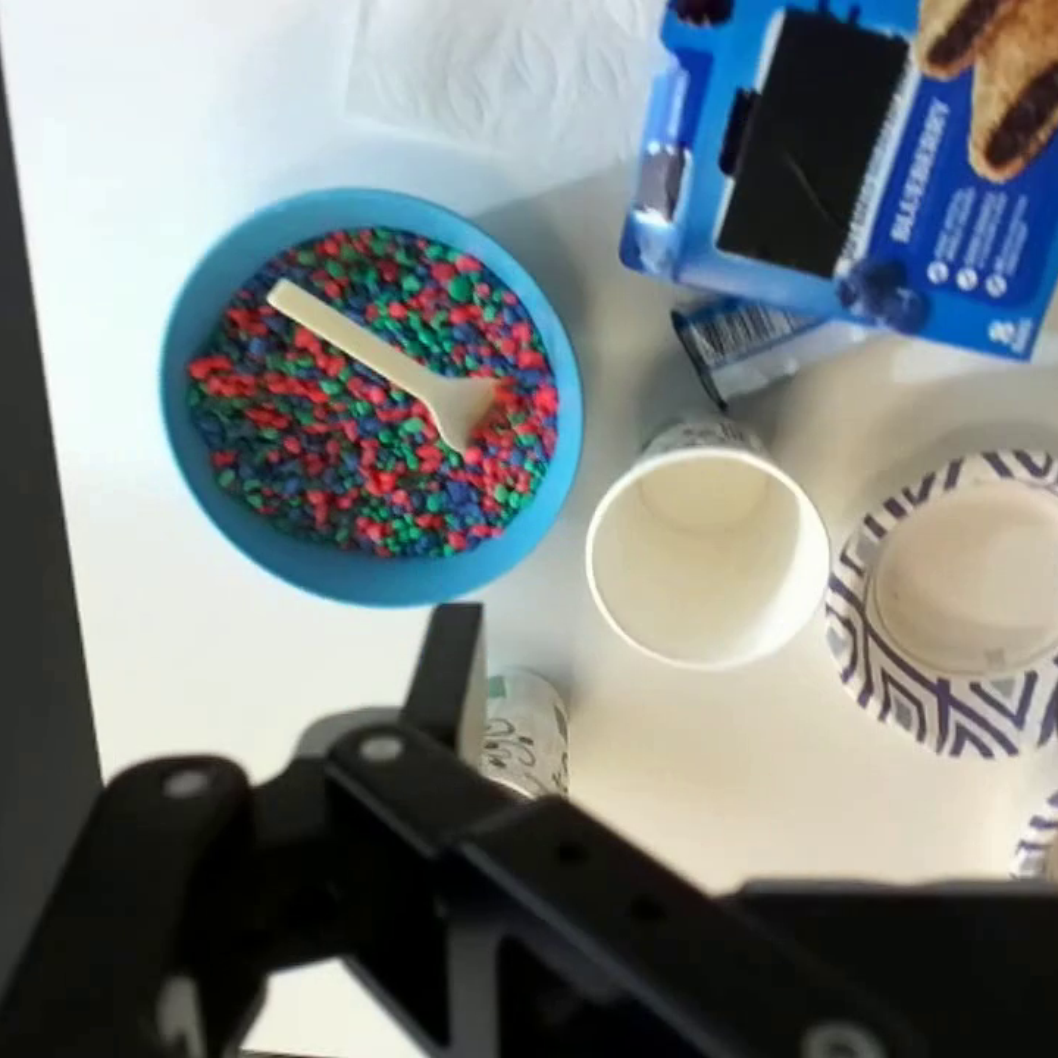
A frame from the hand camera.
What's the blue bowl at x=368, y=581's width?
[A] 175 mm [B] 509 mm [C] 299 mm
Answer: A
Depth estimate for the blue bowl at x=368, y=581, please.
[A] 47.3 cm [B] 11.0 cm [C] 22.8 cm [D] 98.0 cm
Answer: A
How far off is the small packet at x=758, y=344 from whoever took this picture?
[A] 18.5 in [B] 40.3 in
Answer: A
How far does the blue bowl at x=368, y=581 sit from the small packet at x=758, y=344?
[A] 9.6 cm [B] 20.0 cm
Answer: B
